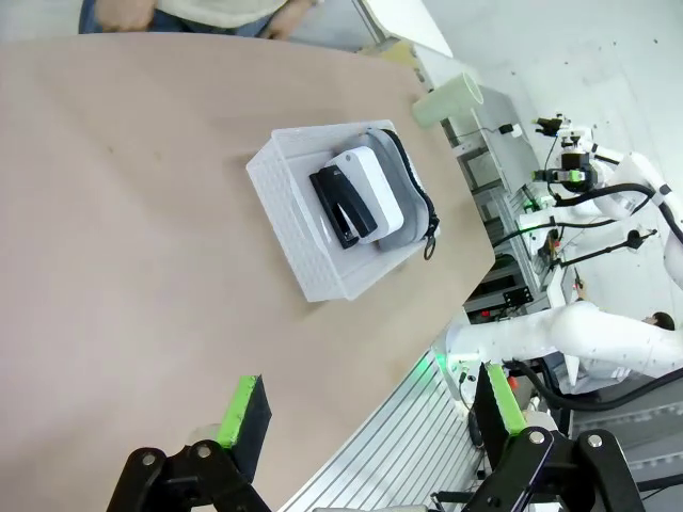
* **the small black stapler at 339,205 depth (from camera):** 53.6 centimetres.
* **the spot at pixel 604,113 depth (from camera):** 207.1 centimetres.
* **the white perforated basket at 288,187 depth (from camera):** 42.9 centimetres.
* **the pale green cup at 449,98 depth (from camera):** 81.4 centimetres.
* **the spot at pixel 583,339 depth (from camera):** 68.1 centimetres.
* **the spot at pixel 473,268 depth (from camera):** 88.2 centimetres.
